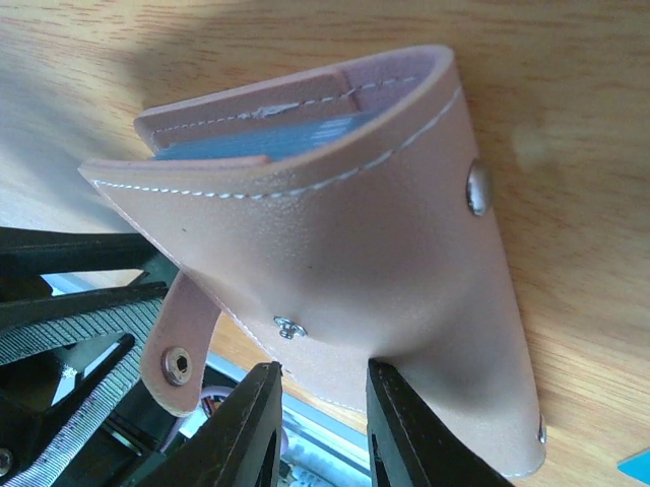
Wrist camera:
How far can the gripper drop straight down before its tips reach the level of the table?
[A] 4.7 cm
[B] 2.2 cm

B

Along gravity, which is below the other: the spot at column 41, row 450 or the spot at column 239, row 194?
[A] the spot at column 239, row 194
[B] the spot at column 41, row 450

A

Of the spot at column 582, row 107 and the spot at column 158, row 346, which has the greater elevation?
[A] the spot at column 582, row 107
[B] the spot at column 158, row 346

B

